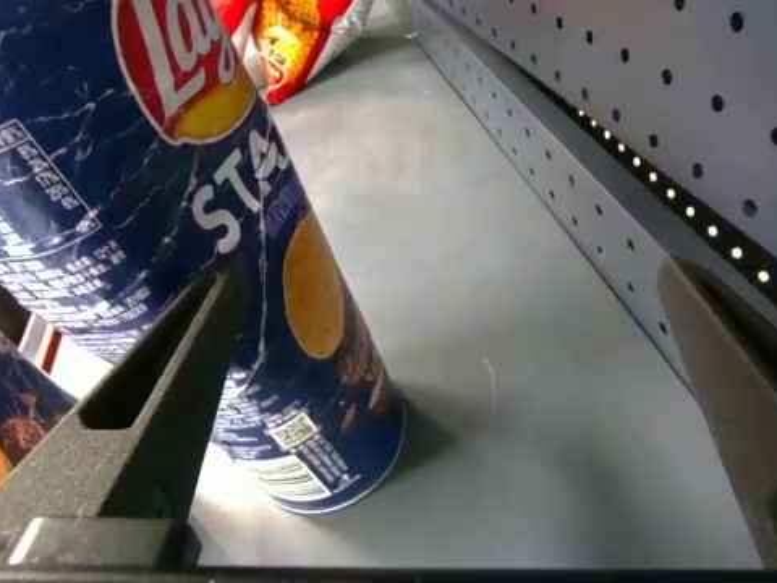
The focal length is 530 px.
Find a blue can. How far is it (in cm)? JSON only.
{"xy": [93, 161], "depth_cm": 9.4}
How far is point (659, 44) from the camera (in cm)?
18.8
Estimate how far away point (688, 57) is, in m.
0.177
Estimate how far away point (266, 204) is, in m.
0.128
